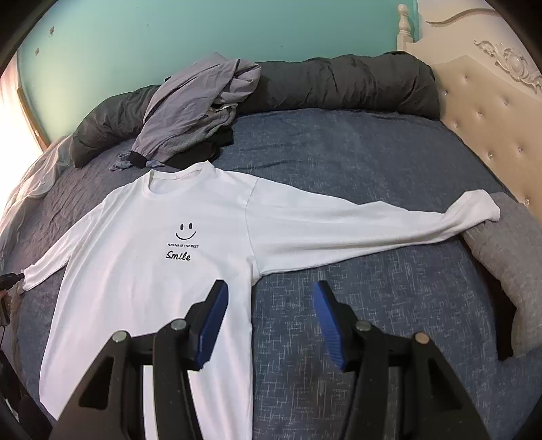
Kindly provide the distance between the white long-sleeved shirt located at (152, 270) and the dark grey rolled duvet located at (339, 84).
74.2 cm
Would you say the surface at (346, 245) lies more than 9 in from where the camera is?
Yes
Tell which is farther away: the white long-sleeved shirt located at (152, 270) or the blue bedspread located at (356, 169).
The blue bedspread
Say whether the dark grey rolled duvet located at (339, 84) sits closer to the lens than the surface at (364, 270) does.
No
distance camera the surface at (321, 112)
60.7 cm
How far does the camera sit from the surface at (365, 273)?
26.0 cm
